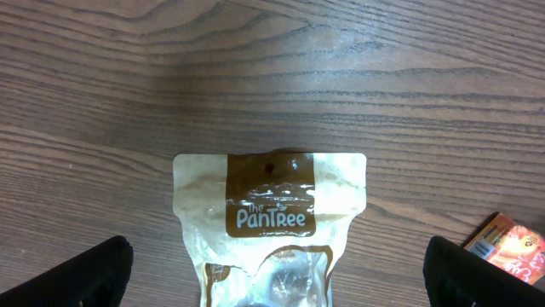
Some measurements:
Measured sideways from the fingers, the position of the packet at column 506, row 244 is 7.8 inches to the right.
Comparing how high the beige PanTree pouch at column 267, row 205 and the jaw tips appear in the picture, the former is higher.
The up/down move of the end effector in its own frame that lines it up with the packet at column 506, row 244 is 3.9 inches down.
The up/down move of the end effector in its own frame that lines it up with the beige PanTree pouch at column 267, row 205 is 2.3 inches down.
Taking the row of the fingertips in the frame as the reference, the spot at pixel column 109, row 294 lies below it.
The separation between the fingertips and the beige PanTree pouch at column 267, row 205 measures 4.7 inches.
